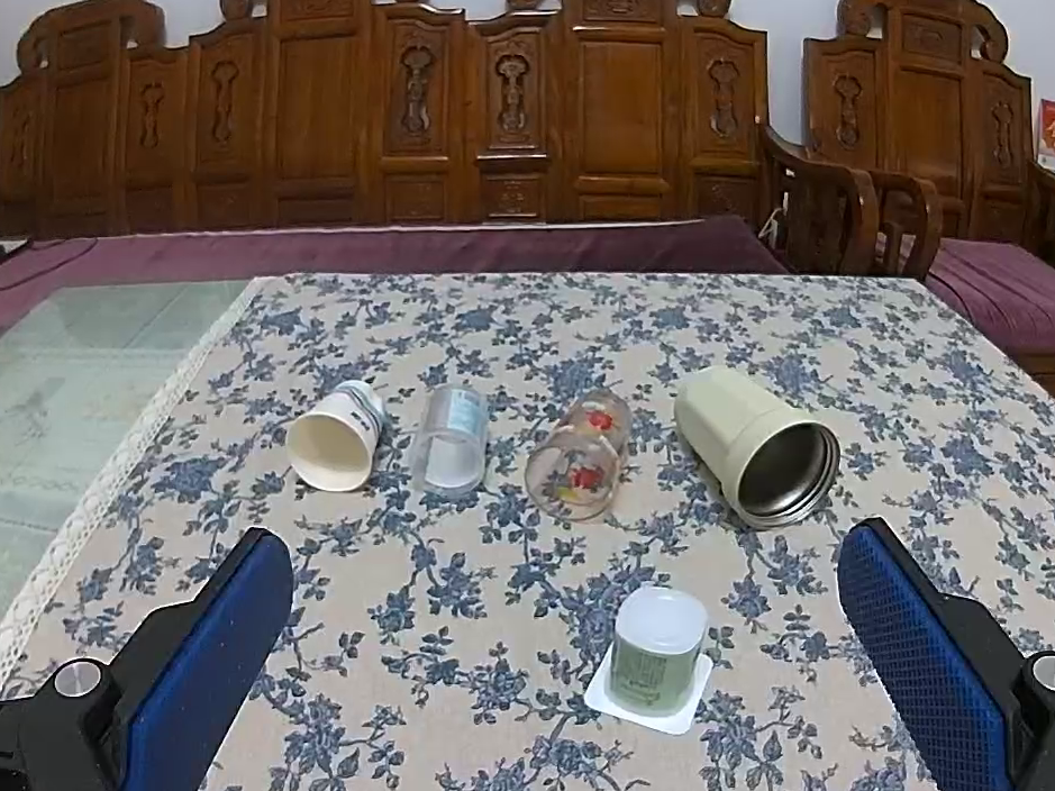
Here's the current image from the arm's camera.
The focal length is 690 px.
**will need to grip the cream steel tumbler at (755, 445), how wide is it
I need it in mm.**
82

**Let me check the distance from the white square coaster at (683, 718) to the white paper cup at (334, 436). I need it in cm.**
32.6

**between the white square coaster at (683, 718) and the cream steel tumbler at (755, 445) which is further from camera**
cream steel tumbler

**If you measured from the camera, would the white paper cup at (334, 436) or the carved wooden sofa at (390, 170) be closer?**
white paper cup

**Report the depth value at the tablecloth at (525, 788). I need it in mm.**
303

